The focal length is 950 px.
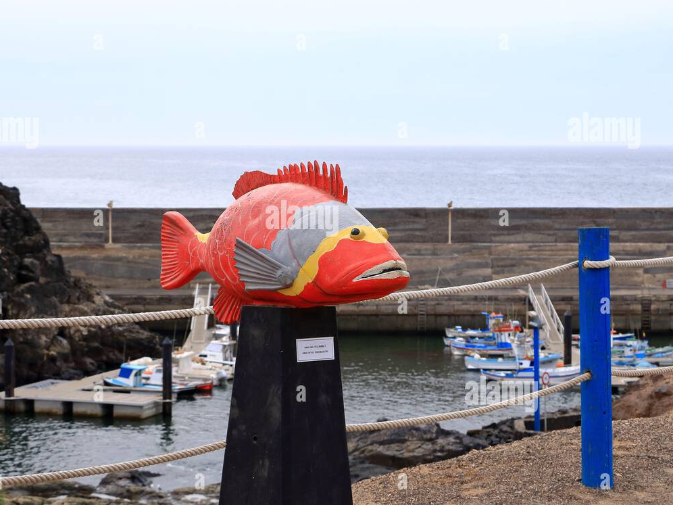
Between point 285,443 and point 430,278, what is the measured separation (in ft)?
99.3

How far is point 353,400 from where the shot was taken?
74.8ft

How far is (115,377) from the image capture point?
80.9ft

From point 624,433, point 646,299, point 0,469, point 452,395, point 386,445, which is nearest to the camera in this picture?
point 624,433

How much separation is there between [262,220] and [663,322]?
31190 mm

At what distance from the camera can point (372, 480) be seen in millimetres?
6188

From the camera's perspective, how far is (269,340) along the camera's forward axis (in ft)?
12.5

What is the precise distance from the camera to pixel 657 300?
33.0 metres

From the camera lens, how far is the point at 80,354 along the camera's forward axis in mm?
27753

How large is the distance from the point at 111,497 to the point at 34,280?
50.0 ft

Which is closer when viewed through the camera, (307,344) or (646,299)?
(307,344)

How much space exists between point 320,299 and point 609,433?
195 centimetres

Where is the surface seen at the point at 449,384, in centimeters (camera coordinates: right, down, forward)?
(295, 346, 2509)

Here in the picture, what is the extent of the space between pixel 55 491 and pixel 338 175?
1271cm

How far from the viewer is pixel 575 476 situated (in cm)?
501

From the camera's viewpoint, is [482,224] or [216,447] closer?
[216,447]

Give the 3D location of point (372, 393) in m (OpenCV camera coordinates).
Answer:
(0.89, 3.50, 23.65)

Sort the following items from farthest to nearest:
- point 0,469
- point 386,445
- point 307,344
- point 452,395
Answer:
point 452,395, point 0,469, point 386,445, point 307,344

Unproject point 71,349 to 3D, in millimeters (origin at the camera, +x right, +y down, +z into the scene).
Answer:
(-7752, 2825, 27557)

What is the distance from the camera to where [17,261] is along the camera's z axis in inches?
1119

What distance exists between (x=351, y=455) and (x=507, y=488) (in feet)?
30.3

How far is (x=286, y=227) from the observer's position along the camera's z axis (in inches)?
145

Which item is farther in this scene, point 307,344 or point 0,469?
point 0,469
